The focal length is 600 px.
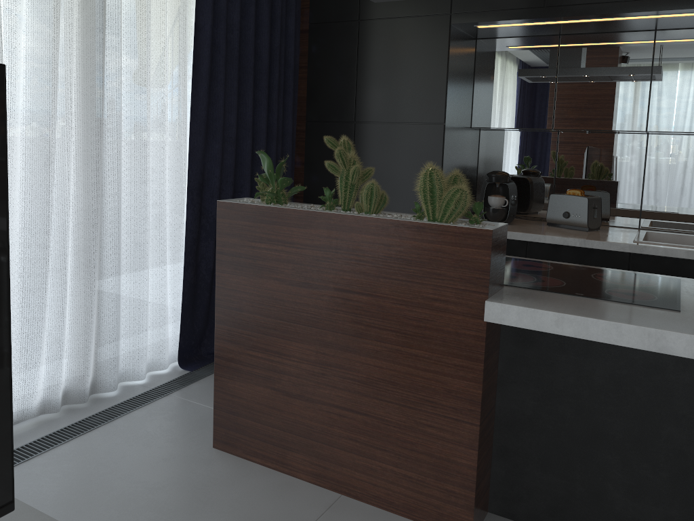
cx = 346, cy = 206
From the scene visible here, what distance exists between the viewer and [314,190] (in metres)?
3.81

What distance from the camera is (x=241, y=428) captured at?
224 centimetres

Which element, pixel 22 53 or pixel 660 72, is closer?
pixel 22 53

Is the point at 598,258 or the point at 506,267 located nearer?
the point at 506,267

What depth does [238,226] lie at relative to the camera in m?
2.18

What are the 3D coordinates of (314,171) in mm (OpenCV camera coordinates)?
(-209, -227, 3799)

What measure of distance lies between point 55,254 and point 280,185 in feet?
3.49

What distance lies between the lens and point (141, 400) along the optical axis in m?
2.71

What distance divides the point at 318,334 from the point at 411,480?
0.55 metres

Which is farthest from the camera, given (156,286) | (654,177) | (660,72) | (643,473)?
(654,177)

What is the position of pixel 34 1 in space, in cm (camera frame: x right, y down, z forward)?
(-121, -80, 232)

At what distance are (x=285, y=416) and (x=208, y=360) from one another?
3.94 ft

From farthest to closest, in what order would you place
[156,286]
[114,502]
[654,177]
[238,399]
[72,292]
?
[654,177]
[156,286]
[72,292]
[238,399]
[114,502]

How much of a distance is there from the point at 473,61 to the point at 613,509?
2.63 meters

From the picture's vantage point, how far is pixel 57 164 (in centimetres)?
246

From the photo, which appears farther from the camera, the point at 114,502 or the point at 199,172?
the point at 199,172

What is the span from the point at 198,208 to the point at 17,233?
922 millimetres

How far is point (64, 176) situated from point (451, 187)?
1611 millimetres

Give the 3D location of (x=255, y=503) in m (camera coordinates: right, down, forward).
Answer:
(-0.30, 0.98, 1.98)

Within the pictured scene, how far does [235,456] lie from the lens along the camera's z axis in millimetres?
2268

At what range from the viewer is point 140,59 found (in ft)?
8.97

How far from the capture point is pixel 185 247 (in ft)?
10.0

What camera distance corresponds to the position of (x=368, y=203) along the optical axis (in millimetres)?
1960
